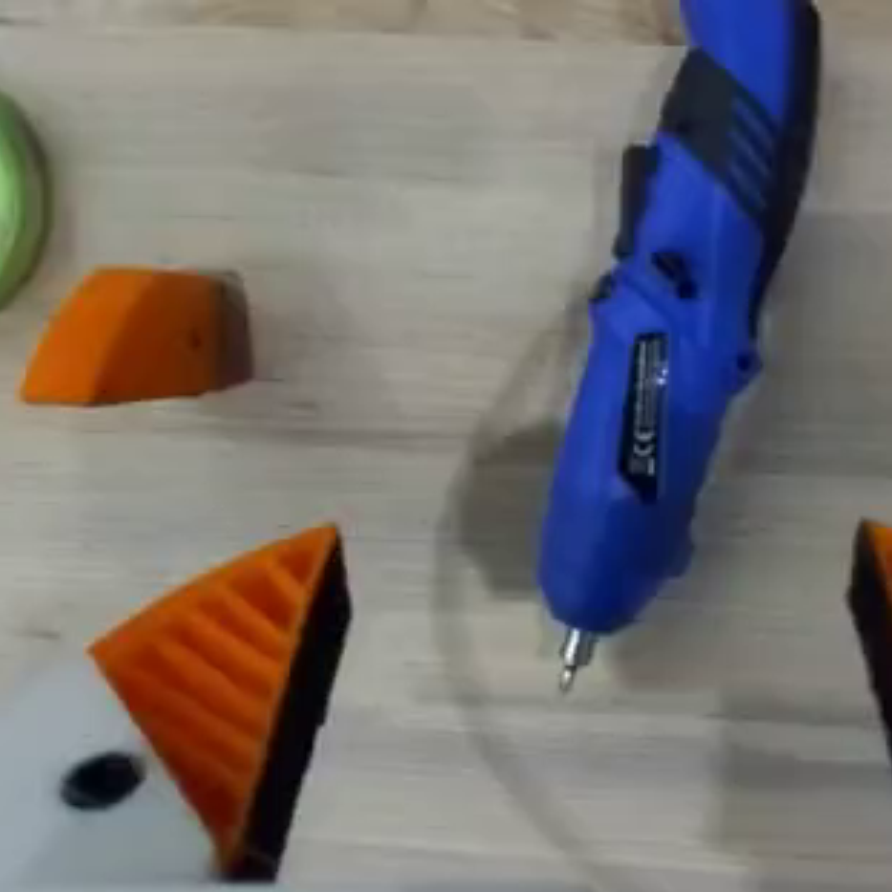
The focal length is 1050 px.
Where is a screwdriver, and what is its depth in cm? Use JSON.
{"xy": [666, 345], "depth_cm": 31.0}
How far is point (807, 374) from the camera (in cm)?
35.0
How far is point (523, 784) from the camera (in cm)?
37.6
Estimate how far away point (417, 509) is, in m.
0.364
